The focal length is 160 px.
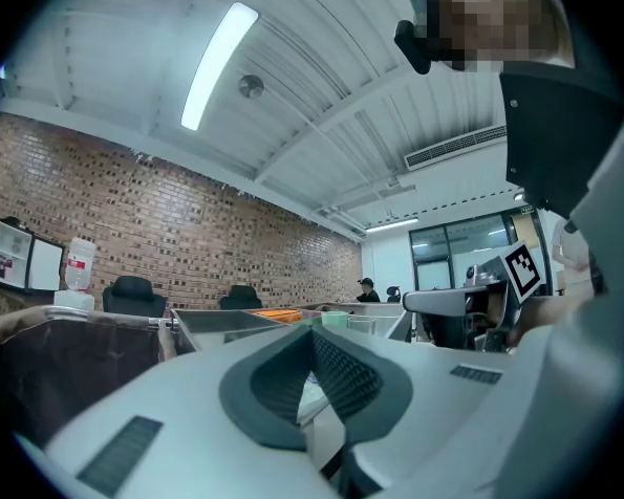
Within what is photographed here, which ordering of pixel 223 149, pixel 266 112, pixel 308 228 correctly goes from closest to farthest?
pixel 266 112, pixel 223 149, pixel 308 228

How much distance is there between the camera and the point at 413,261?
15.122 ft

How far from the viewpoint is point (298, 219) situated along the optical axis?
367.2 cm

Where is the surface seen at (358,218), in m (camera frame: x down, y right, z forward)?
(-0.990, 1.481, 4.884)

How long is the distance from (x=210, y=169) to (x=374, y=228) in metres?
4.541

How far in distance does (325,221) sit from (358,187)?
4.410 feet

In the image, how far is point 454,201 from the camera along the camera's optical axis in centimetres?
343.7

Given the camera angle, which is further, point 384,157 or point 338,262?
point 338,262

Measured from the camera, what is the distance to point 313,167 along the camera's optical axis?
2788 mm

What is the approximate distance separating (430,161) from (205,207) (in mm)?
3575

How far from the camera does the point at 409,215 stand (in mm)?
4482

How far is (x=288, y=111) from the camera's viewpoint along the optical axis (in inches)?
67.57

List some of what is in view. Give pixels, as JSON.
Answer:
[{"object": "strip light", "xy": [219, 64]}]

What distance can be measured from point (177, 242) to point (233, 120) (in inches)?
76.54

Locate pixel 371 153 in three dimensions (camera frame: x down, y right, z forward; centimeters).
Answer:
(-165.1, 103.3, 235.7)

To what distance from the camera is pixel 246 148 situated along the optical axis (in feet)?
7.600

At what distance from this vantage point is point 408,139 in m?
1.964

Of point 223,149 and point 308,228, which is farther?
point 308,228
